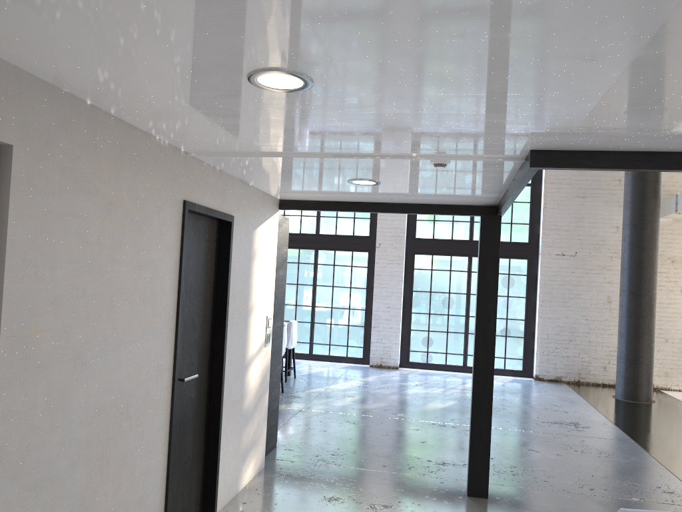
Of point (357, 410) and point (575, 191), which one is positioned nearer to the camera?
point (357, 410)

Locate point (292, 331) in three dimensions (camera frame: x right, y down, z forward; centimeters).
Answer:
(-75, 104, 923)

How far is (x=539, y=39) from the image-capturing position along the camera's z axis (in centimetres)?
155

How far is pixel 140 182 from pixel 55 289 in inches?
29.8

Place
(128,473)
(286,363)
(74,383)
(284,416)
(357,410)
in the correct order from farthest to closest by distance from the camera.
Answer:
(286,363)
(357,410)
(284,416)
(128,473)
(74,383)

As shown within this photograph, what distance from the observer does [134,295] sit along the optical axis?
282 cm

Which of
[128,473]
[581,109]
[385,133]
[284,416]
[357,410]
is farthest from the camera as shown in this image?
[357,410]

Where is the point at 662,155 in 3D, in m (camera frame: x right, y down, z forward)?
(1.46, -0.50, 2.68)

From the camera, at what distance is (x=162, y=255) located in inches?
121

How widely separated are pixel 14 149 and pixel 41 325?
2.09 ft

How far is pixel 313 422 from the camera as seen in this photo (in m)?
6.68

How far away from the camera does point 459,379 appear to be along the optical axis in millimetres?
10378

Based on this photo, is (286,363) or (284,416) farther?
(286,363)

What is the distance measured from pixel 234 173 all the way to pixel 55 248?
1.76 meters

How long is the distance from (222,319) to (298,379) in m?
5.66

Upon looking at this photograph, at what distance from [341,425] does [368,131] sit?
15.2 feet

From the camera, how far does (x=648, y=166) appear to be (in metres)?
2.68

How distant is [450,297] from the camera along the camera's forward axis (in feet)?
37.2

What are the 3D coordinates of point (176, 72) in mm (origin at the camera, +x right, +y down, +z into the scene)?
(-549, -642, 1967)

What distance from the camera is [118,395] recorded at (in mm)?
2720

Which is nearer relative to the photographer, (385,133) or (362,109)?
(362,109)

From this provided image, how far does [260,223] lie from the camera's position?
15.1 ft

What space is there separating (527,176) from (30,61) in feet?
7.37
